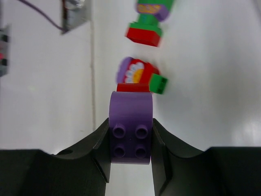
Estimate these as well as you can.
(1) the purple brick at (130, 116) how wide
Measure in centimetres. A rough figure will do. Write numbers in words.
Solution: Three centimetres
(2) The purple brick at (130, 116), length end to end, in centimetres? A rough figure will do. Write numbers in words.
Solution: Five centimetres
